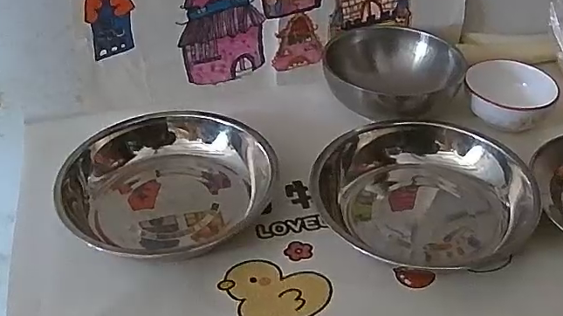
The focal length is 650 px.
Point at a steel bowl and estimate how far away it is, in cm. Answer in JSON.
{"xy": [164, 184], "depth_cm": 49.1}
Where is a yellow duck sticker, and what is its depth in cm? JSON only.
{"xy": [275, 298], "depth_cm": 41.3}
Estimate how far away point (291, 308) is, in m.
0.408
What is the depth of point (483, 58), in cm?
63.7
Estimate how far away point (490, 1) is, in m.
0.638
